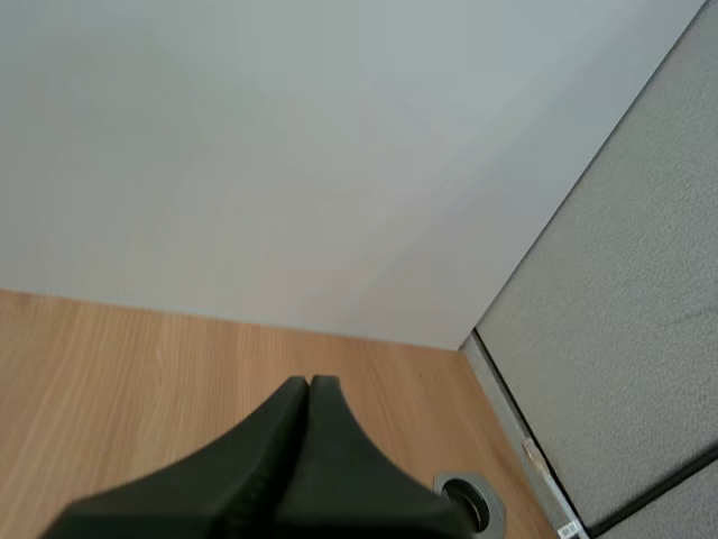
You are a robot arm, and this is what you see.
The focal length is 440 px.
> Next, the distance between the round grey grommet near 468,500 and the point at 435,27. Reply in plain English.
The 3D distance between the round grey grommet near 468,500 and the point at 435,27 comes to 45.2 cm.
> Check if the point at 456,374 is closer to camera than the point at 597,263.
No.
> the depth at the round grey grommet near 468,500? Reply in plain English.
In this image, the depth of the round grey grommet near 468,500 is roughly 45.3 cm.
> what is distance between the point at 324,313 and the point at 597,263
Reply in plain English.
Measured point to point, the point at 324,313 and the point at 597,263 are 31.1 cm apart.
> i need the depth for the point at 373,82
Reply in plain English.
The point at 373,82 sits 36.7 cm from the camera.
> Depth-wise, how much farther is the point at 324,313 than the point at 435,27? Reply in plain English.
Along the optical axis, the point at 324,313 lies beyond the point at 435,27 by 18.9 cm.
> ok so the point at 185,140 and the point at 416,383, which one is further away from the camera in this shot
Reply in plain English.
Of the point at 185,140 and the point at 416,383, the more remote from the camera is the point at 416,383.
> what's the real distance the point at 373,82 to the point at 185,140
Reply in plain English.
The point at 373,82 and the point at 185,140 sit about 16.7 cm from each other.
